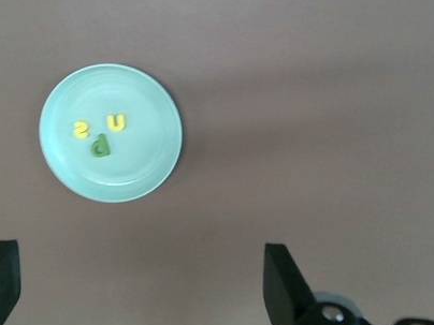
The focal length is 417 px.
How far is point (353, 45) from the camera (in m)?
0.557
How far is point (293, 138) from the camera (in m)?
0.585
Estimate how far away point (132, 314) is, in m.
0.651
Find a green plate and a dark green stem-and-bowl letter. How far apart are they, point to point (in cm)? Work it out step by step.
Green plate: pixel (138, 165), depth ≈ 60.1 cm
Dark green stem-and-bowl letter: pixel (102, 147), depth ≈ 59.9 cm
Offset across the image ≈ 5.9 cm
Depth offset = 60.1 - 59.9 = 0.2 cm
Total distance = √(offset across the image² + depth offset²) = √(5.9² + 0.2²) = 5.9 cm
